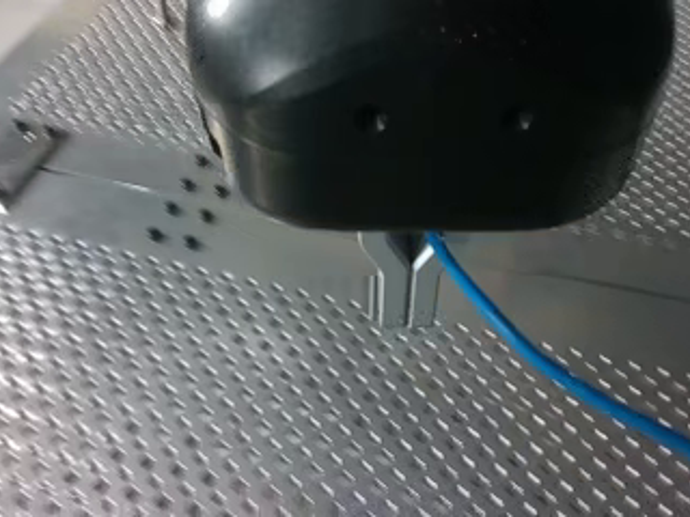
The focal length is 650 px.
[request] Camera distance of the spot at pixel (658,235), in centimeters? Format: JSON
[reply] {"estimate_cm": 52.7}
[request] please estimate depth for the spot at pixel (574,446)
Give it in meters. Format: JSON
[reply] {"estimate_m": 0.411}
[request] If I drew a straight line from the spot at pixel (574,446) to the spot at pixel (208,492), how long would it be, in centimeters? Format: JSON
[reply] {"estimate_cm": 23.0}
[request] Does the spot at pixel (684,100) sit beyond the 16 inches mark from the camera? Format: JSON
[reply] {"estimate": true}
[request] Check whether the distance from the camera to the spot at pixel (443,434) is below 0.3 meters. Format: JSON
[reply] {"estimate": false}
